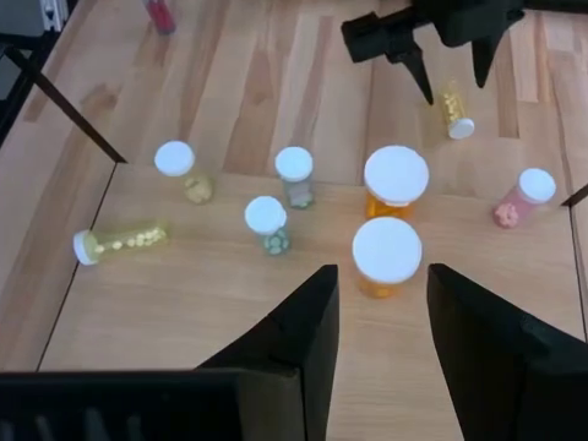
<question>How far in the gripper's pointing direction does the pale yellowish bottle at (96, 245) lie beyond the fingertips?</question>
<answer>18.9 cm</answer>
<question>how far the small white-capped bottle at (295, 158) from gripper fingers</question>
<answer>19.6 cm</answer>
<question>what's the side-to-side gap from the fingers to the pale yellowish bottle at (96, 245)</question>
<answer>left by 21.4 cm</answer>
<question>Looking at this frame, should the TCP go left to align with the pinkish bottle at (532, 194)?</question>
<answer>no</answer>
<question>Along the approach direction, how far is the pinkish bottle at (532, 194) past the fingertips?</question>
<answer>17.5 cm</answer>
<question>Can you tell me the distance from the gripper's fingers to the white cap at (387, 243)?</question>
<answer>15.1 cm</answer>
